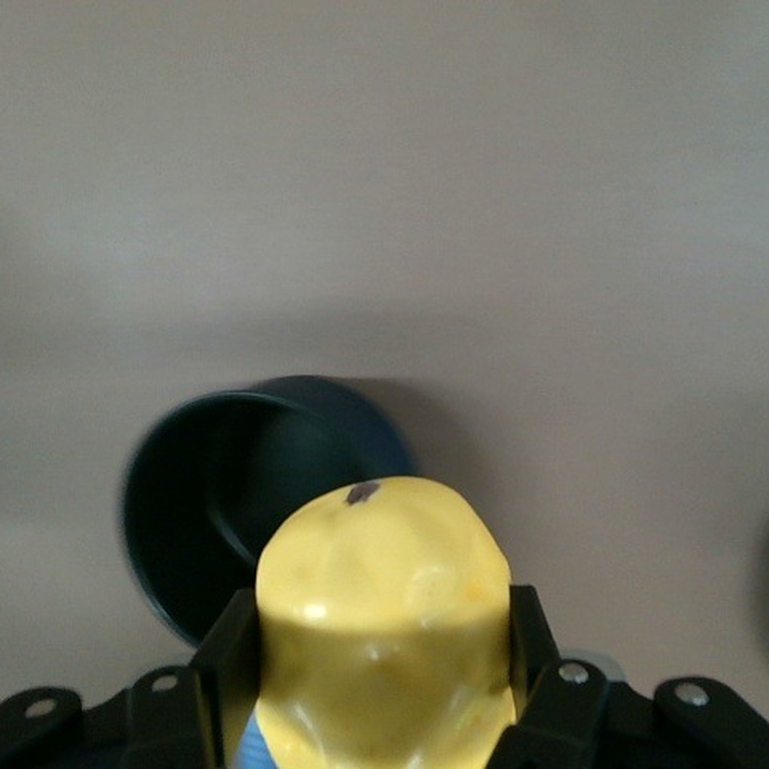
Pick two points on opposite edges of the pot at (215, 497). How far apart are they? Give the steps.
Actual size ≈ 16.9 cm
Opposite edges: (133, 568), (356, 392)
Apparent size = √((356 - 133)² + (568 - 392)²) = 284 px
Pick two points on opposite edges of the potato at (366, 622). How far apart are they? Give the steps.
Actual size ≈ 5.8 cm
Opposite edges: (260, 624), (510, 621)
Apparent size = √((510 - 260)² + (624 - 621)²) = 250 px
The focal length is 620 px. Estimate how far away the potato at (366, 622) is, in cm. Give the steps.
Distance = focal length × actual size / apparent size = 620 × 5.8 / 250 = 14.4 cm
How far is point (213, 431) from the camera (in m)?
0.41
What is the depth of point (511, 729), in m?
0.09
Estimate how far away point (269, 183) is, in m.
0.39
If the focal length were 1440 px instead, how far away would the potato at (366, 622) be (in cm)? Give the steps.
Distance = focal length × actual size / apparent size = 1440 × 5.8 / 250 = 33.4 cm
